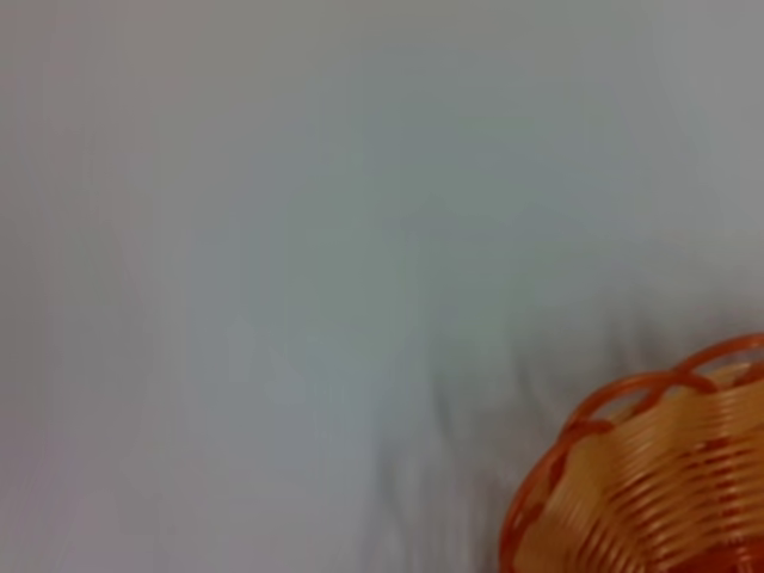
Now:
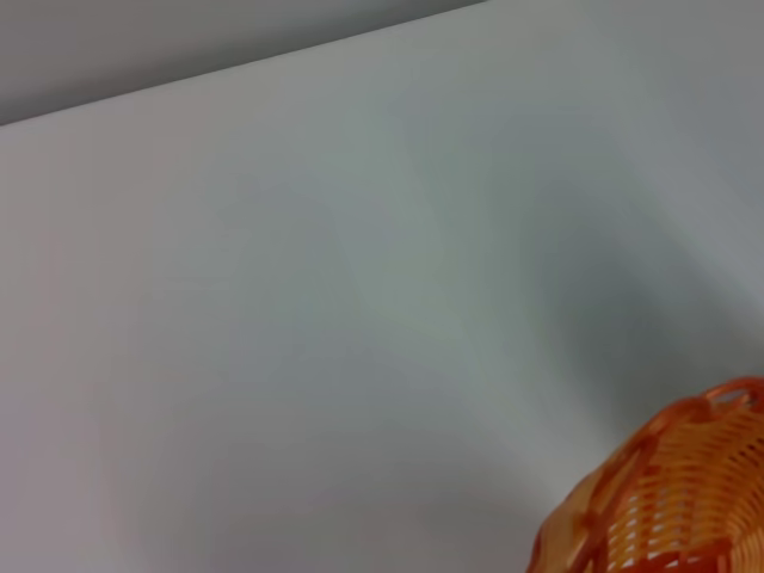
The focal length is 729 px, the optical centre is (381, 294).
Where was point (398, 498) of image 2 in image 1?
out of view
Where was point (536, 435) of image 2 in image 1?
out of view
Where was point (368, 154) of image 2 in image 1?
out of view
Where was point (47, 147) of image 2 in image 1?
out of view
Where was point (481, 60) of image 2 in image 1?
out of view
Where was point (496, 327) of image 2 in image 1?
out of view
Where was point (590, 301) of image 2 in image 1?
out of view
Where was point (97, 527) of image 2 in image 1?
[468, 208]
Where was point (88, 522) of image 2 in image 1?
[457, 199]
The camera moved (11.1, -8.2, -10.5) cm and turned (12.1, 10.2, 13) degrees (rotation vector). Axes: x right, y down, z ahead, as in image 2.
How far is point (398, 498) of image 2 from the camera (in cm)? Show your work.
In image 1: out of view, so can't triangulate
Depth ≈ 33.2 cm
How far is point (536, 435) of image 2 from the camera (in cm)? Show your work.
In image 1: out of view, so can't triangulate
Depth ≈ 34.1 cm
